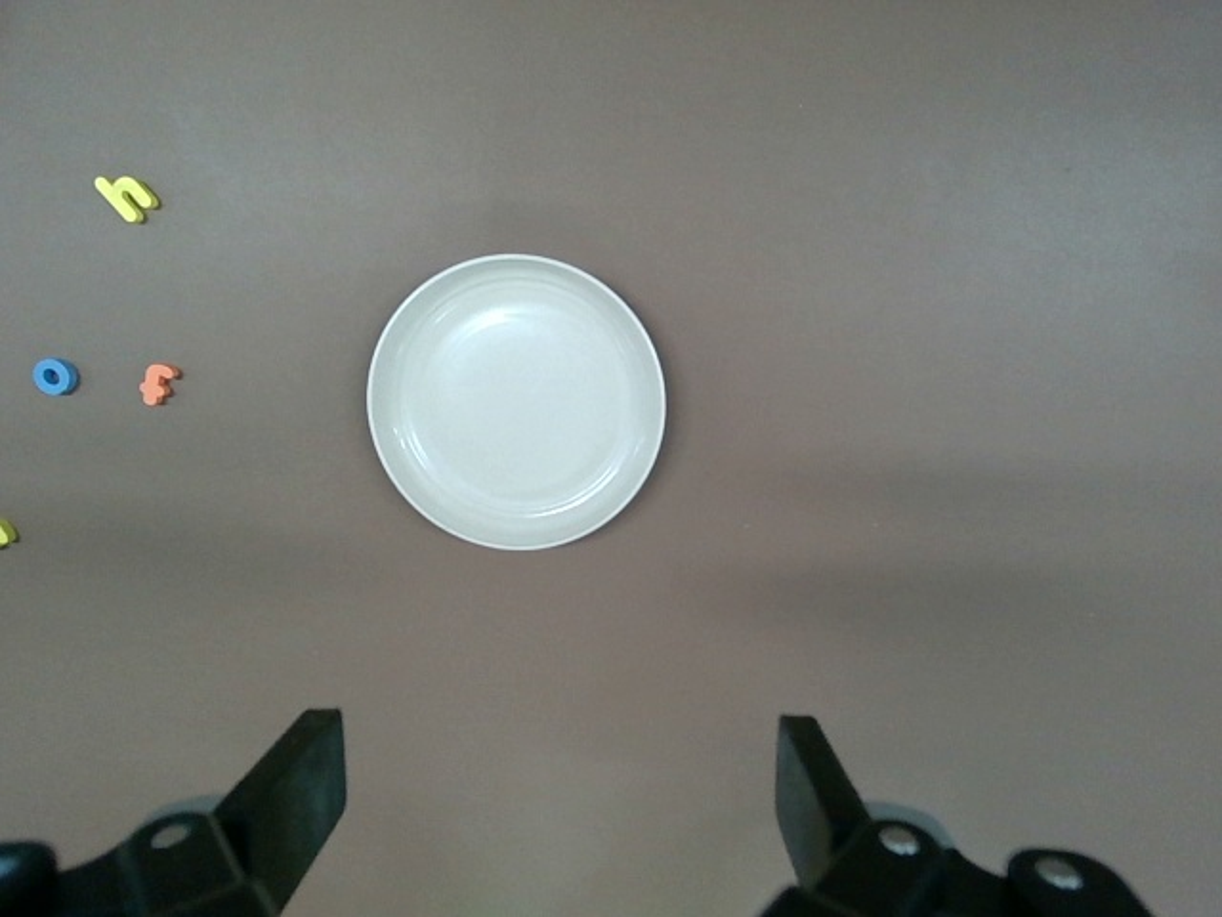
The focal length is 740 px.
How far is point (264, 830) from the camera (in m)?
0.115
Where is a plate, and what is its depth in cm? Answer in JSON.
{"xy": [516, 396], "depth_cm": 51.1}
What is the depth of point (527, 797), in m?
0.582
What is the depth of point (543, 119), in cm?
47.7
